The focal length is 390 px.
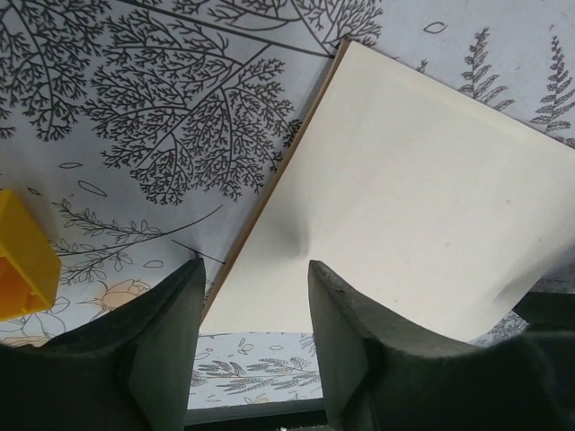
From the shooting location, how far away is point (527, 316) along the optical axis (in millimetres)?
242

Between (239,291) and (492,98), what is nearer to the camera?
(492,98)

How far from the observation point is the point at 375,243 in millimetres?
170

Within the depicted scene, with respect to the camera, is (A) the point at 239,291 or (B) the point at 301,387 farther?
(B) the point at 301,387

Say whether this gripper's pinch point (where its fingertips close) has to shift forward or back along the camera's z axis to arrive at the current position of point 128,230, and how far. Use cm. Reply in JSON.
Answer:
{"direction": "back", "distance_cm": 2.1}

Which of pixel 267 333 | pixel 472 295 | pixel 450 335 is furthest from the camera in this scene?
pixel 450 335

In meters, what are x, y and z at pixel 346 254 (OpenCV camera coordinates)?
(0.025, 0.017, 0.169)

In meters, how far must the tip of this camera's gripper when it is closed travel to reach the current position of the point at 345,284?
0.043

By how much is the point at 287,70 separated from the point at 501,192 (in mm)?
117

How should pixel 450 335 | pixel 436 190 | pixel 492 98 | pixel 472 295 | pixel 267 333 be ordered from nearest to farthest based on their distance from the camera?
pixel 492 98 → pixel 436 190 → pixel 267 333 → pixel 472 295 → pixel 450 335

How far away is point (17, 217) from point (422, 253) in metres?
0.162

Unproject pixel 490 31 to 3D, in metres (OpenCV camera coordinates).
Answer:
(0.061, -0.056, 0.121)

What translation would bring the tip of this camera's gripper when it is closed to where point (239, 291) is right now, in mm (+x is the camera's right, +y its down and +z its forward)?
(-7, 12, 15)

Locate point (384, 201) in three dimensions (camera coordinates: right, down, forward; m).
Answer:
(0.037, -0.005, 0.155)

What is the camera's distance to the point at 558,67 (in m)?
0.138

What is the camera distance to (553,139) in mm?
161

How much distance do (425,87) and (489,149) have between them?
46 mm

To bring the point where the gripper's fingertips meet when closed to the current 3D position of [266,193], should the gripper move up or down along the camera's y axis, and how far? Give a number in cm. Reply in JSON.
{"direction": "up", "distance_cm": 2.8}

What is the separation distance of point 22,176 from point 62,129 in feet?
0.064

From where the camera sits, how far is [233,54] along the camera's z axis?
0.334 ft

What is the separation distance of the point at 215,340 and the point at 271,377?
58 millimetres

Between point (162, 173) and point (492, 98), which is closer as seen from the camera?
point (162, 173)

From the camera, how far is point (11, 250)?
0.093 meters

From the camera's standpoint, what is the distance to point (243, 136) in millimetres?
118

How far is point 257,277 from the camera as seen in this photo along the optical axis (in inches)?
6.38

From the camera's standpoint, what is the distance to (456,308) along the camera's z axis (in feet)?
0.758

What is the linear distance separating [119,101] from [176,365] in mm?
72
